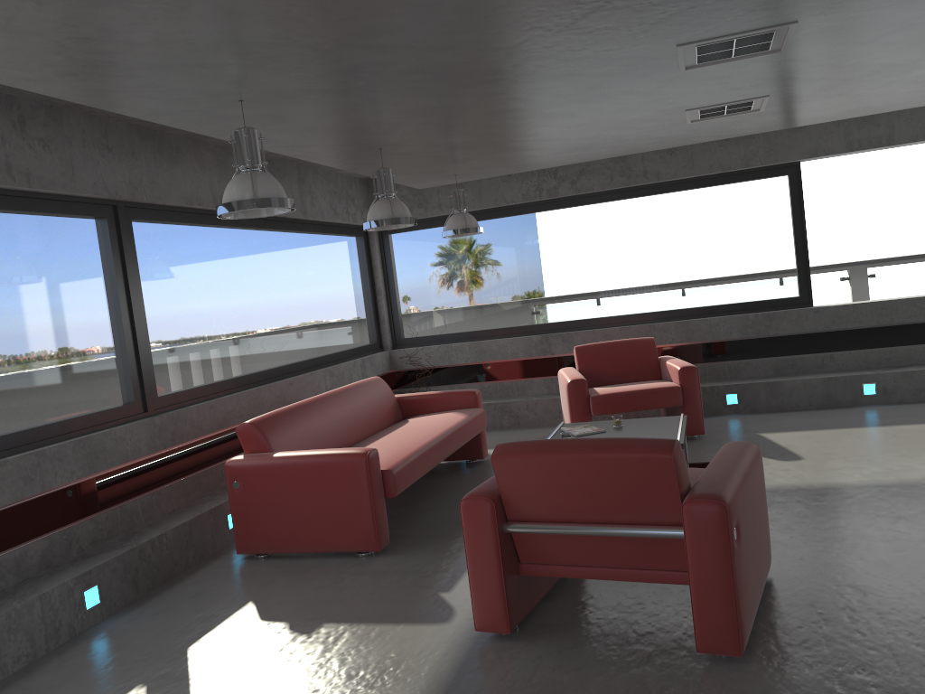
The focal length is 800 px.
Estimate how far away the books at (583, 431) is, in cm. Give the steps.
Opposite edges: (560, 435), (605, 429)
Actual span ≈ 33.6 cm
Span in pixels = √((605 - 560)² + (435 - 429)²) = 45 px
Depth = focal length × actual span / span in pixels = 800 × 33.6 / 45 = 597.3 cm
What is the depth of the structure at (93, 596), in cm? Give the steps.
Opposite edges: (95, 584), (87, 610)
Actual span ≈ 14.6 cm
Span in pixels = √((95 - 87)² + (610 - 584)²) = 27 px
Depth = focal length × actual span / span in pixels = 800 × 14.6 / 27 = 432.6 cm
